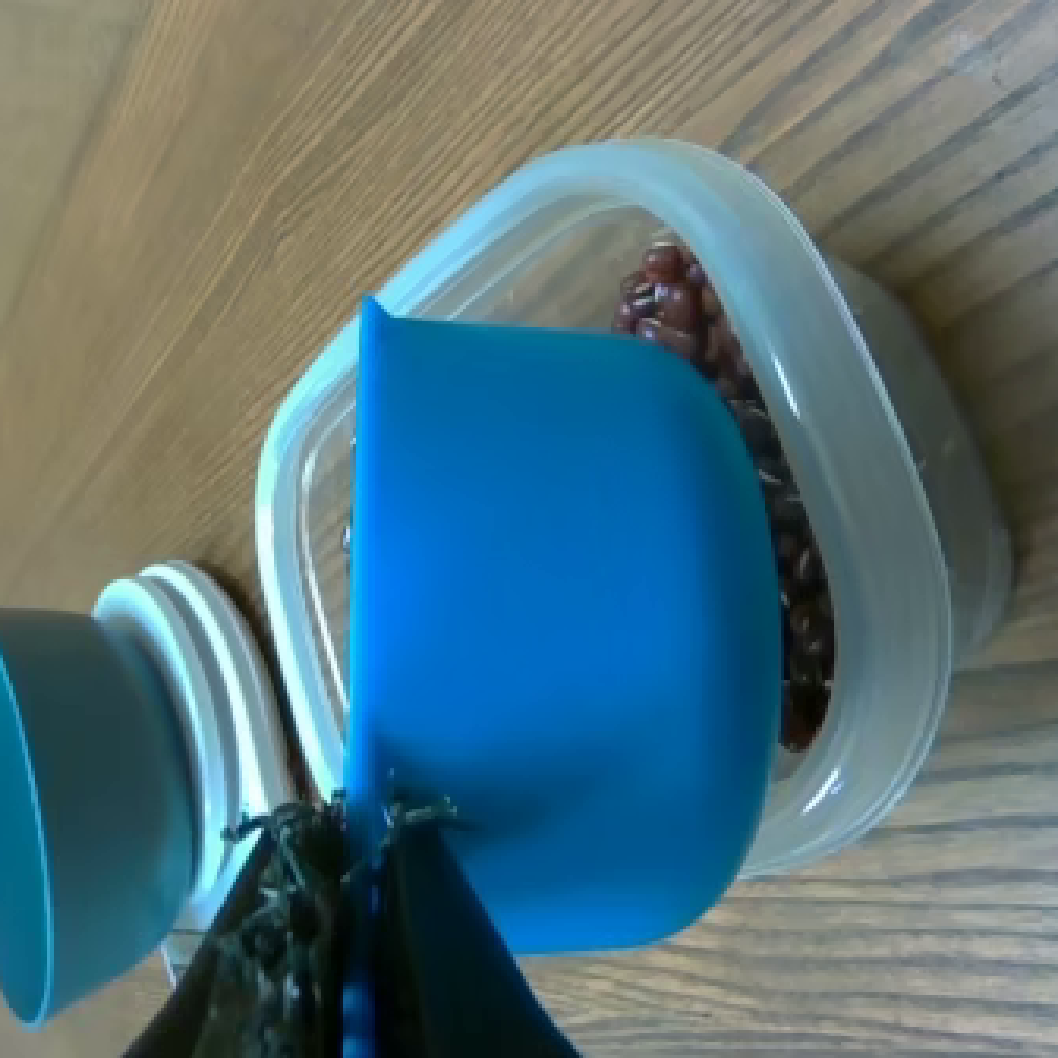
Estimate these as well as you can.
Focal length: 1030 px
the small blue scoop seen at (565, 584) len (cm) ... 7
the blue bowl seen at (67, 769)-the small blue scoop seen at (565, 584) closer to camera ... small blue scoop
